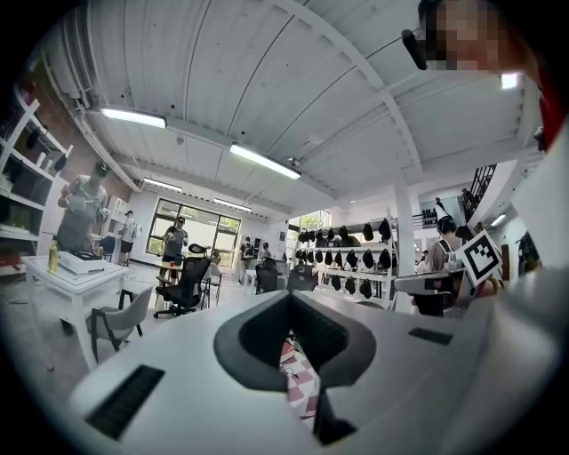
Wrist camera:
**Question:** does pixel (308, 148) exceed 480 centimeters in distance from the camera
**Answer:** No

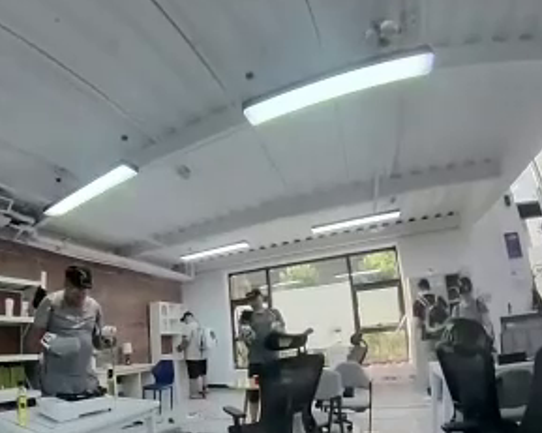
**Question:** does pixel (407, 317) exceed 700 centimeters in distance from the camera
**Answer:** No

